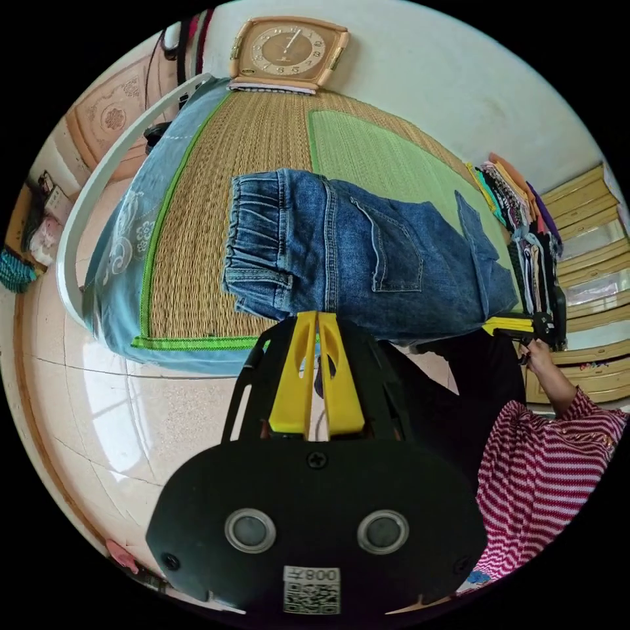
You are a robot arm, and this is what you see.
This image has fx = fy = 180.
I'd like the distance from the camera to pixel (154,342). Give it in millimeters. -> approximately 165 millimeters
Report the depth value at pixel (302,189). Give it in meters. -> approximately 0.186 meters
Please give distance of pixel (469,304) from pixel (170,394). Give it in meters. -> approximately 1.047 meters
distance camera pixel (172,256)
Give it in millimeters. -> approximately 188 millimeters
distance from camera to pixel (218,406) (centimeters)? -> approximately 63.4 centimeters
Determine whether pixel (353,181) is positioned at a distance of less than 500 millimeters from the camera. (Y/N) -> Y
